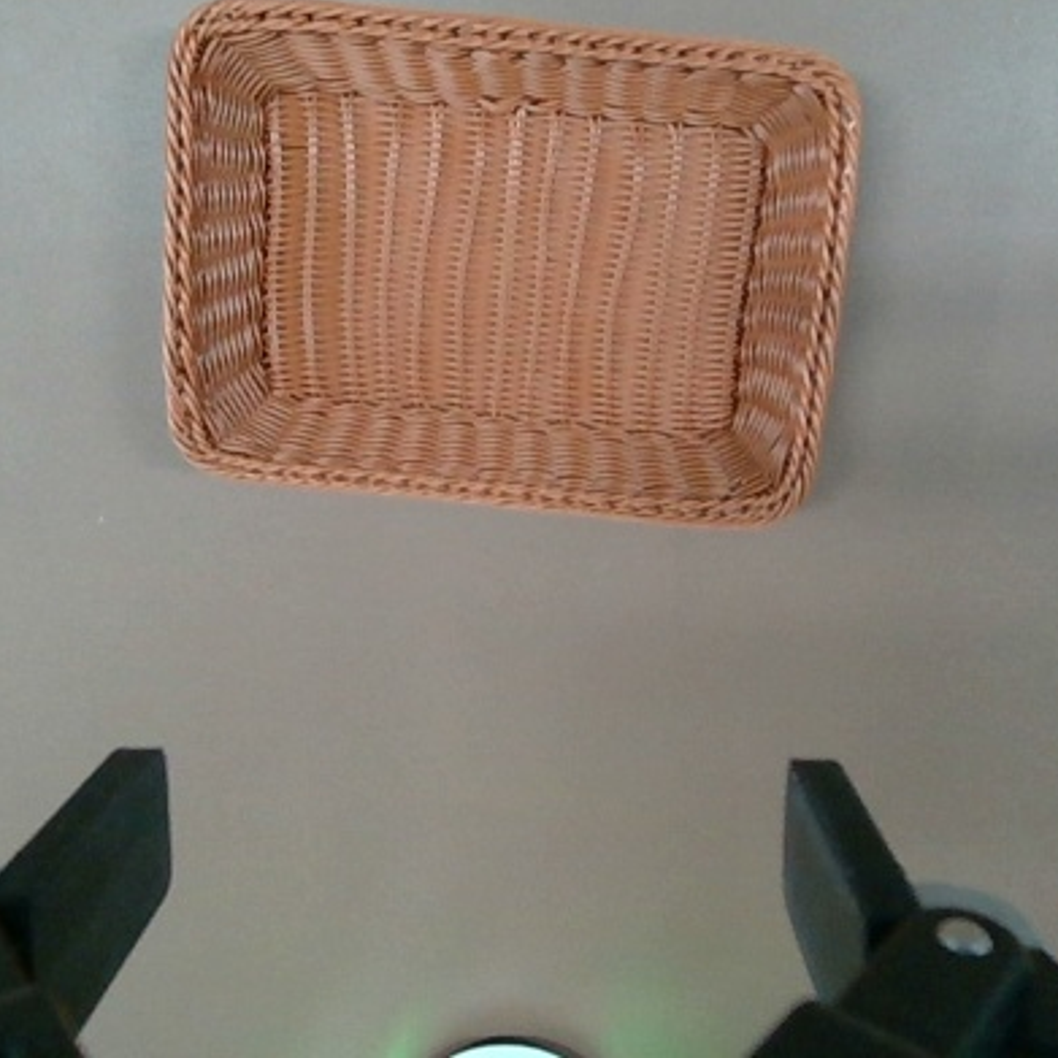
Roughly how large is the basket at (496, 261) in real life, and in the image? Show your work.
Physical size: about 34.3 cm
Opposite edges: (166, 228), (839, 295)
Size in the image = sqrt((839 - 166)^2 + (295 - 228)^2) = 676 px
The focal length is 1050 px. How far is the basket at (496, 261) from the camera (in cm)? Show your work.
Depth = focal length * physical size / size in the image = 1050 * 34.3 / 676 = 53.3 cm
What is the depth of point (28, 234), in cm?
59.4
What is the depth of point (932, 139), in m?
0.577
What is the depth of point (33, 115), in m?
0.580
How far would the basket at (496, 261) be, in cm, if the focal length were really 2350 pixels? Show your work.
Depth = focal length * physical size / size in the image = 2350 * 34.3 / 676 = 119.2 cm
